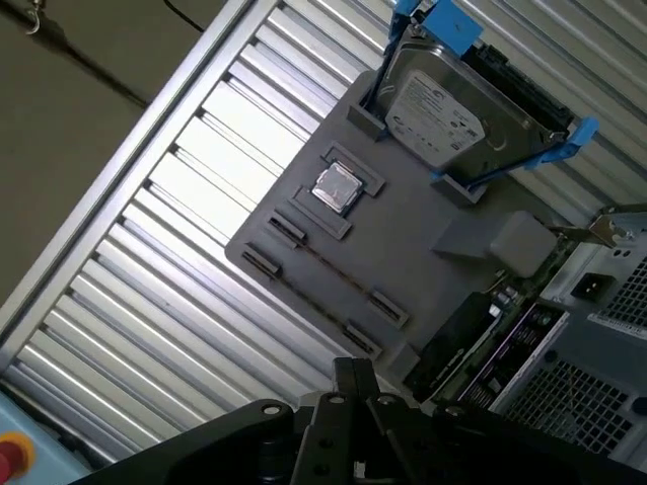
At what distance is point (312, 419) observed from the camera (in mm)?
100

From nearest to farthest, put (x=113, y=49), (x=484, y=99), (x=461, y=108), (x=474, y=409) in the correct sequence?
(x=474, y=409) < (x=484, y=99) < (x=461, y=108) < (x=113, y=49)

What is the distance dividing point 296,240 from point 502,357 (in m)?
0.200

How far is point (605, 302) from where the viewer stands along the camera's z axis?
298 mm

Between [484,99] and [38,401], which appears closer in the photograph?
[484,99]

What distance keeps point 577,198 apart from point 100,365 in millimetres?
456

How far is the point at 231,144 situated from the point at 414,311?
0.218m

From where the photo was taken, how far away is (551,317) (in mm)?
318

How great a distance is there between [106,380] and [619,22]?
55.9 centimetres

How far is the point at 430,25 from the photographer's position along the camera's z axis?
19.5 cm

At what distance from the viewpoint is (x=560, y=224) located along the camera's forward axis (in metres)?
0.359

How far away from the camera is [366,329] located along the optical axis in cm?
35.1

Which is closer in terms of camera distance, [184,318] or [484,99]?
[484,99]

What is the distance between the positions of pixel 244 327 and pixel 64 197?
3.281 ft

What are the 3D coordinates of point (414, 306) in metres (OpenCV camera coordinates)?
(0.080, 0.056, 0.351)

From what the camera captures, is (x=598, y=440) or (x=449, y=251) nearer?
(x=598, y=440)

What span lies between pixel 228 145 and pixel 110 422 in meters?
0.272

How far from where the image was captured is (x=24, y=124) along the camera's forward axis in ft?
3.551

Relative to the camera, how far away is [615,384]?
229 mm

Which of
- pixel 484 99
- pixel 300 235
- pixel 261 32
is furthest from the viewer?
pixel 261 32

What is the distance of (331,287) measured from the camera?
349 millimetres

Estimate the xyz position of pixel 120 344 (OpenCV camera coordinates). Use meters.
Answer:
(-0.183, 0.092, 0.357)

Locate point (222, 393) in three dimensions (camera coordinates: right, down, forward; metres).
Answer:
(-0.091, 0.136, 0.358)
